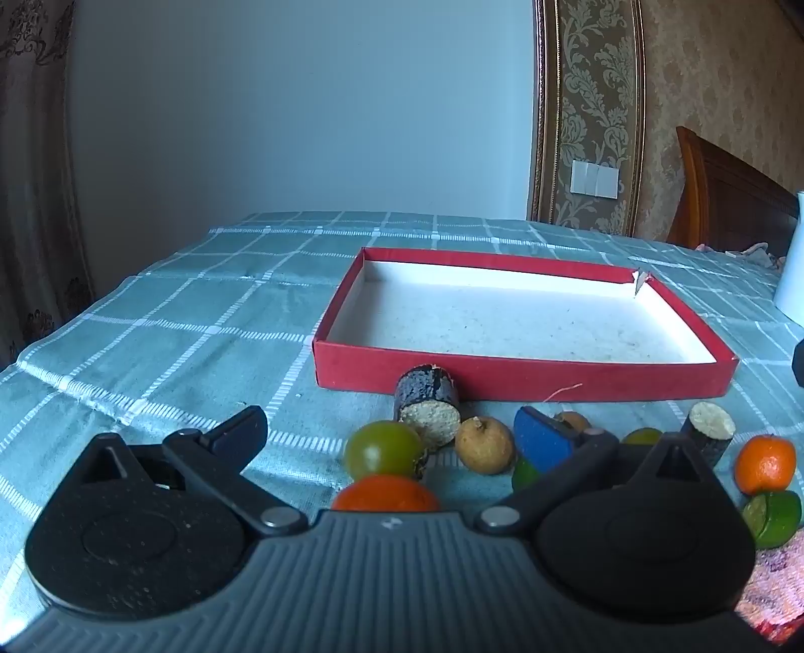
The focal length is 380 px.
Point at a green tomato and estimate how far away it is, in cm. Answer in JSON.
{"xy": [381, 447], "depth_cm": 14.8}
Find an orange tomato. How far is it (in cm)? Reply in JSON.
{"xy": [381, 493], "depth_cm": 12.0}
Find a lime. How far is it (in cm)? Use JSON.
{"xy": [523, 474], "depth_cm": 14.6}
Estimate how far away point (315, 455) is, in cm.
17.8
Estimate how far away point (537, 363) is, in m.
0.196
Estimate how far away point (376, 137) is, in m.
0.826
